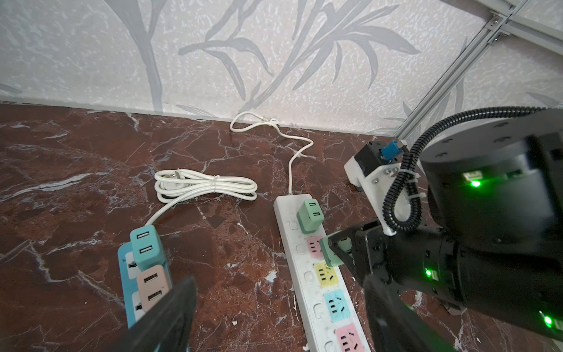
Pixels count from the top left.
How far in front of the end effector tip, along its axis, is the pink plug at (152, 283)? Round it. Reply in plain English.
It's 3 inches.
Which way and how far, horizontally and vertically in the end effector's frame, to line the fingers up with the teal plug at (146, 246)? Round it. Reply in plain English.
Aligning the claw with the teal plug at (146, 246) in the gripper's frame takes 6 inches left and 3 inches down.
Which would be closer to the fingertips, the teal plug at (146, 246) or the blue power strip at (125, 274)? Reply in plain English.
That would be the teal plug.
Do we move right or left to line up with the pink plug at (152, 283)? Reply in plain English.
Left, that's it.
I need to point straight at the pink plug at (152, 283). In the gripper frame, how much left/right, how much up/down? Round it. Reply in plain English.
In the gripper's own frame, pointing the fingers straight at the pink plug at (152, 283) calls for a shift of 5 inches left and 4 inches down.
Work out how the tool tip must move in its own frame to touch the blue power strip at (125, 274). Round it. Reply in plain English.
Move 8 inches left, 5 inches down and 4 inches forward.
